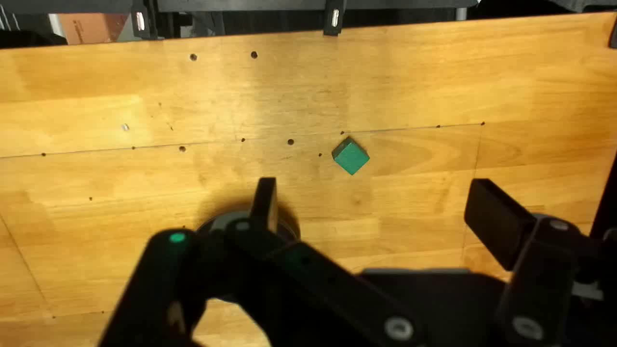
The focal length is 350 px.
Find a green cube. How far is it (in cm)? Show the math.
Pixel: (350, 155)
Endpoints: (339, 145), (361, 167)
Span in the image = √((361 − 339)² + (167 − 145)²) = 31 px
Real span ≈ 4.6 cm
Distance = focal length × real span / span in the image = 350 × 4.6 / 31 = 51.9 cm
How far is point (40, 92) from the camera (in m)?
0.482
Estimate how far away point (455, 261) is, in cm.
61.6
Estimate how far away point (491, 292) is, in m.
0.088
